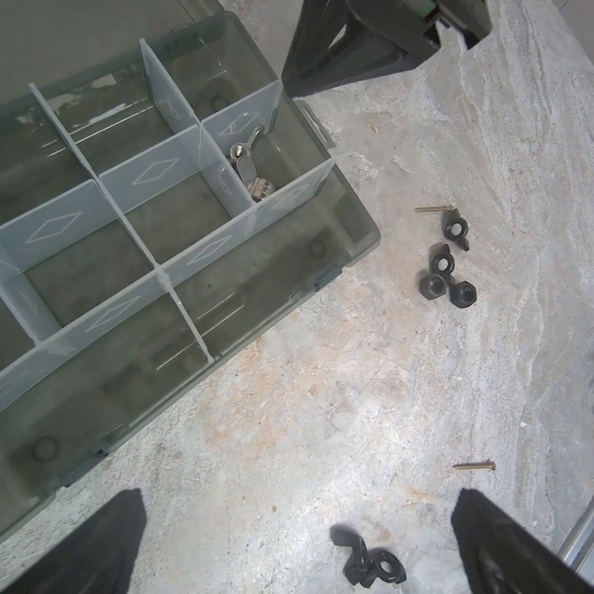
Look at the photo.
### Lateral shift needed to align the end effector with the grey-green organizer case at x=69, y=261, in centimeters?
16.2 centimeters left

### Which direction and how far sideways to align the fingertips with the thin screw at x=471, y=465, in centimeters?
16.0 centimeters right

### How far away from the viewer does the thin screw at x=471, y=465 sit, in centimeters?
30.1 centimeters

### Would the hand remain short of the grey-green organizer case following a 7 centimeters forward move along its axis?
yes

